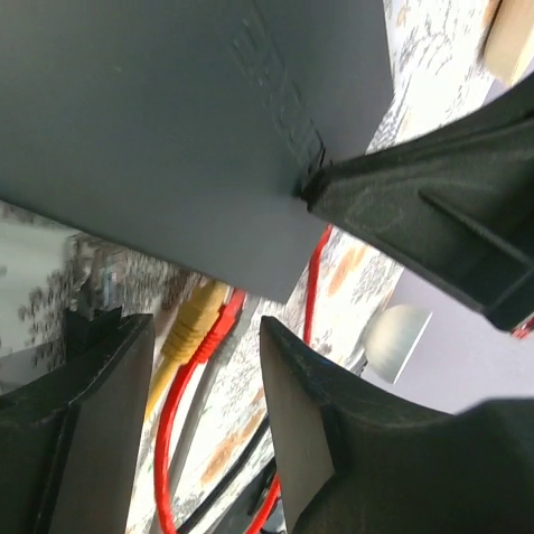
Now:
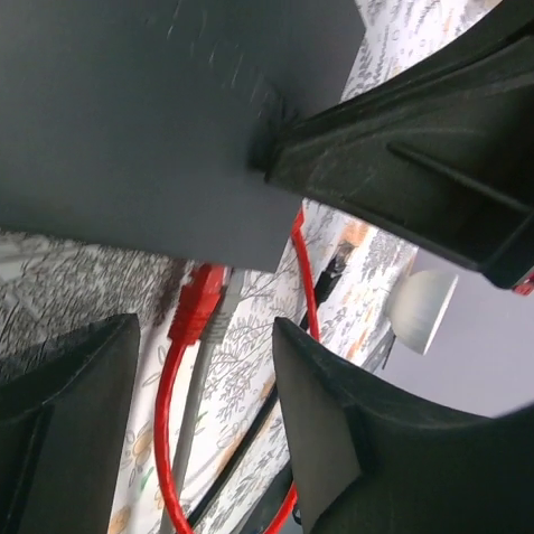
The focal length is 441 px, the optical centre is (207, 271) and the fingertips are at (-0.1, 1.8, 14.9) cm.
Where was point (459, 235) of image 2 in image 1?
[467, 279]
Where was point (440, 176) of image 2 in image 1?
[459, 224]
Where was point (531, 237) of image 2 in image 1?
[532, 287]
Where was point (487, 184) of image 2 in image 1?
[499, 236]
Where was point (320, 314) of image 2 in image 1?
[313, 330]
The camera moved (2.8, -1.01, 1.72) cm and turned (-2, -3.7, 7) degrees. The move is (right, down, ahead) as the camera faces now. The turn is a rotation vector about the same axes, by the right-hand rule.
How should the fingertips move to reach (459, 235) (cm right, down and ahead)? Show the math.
Same point in image 1: (467, 279)
Lens distortion: small
Corrected for the turn = (467, 279) rotated by (2, 3.7, -7) degrees = (505, 229)
Shift in x = 505 − 459 = 46 px
Pixels from centre = 505 − 207 = 298 px
Depth = (focal length × move right − pixels from centre × move ahead) / shift = (441 × 2.8 − 298 × 1.72) / 46 = (1234.8 − 512.56) / 46 = 722.24 / 46 = 15.7 cm
Right of the camera = (x − centre x) × depth / focal length = (459 − 207) × 15.7 / 441 = 9.0 cm
Down from the camera = (y − centre y) × depth / focal length = (235 − 271) × 15.7 / 441 = -1.3 cm
Offset = (right, down, depth) − fingertips = (9.0, -1.3, 15.7) − (-0.1, 1.8, 14.9) = (9.1, -3.1, 0.8) cm
If I closed now, would that point be between the fingertips? no
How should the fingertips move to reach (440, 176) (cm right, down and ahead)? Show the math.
Same point in image 1: (459, 224)
Lens distortion: small
Corrected for the turn = (459, 224) rotated by (2, 3.7, -7) degrees = (491, 173)
Shift in x = 491 − 440 = 51 px
Pixels from centre = 491 − 207 = 284 px
Depth = (focal length × move right − pixels from centre × move ahead) / shift = (441 × 2.8 − 284 × 1.72) / 51 = (1234.8 − 488.48) / 51 = 746.32 / 51 = 14.6 cm
Right of the camera ≈ 7.9 cm
Down from the camera ≈ -3.2 cm
Offset = (right, down, depth) − fingertips = (7.9, -3.2, 14.6) − (-0.1, 1.8, 14.9) = (8.0, -5.0, -0.3) cm
If I closed now, would that point be between the fingertips? no
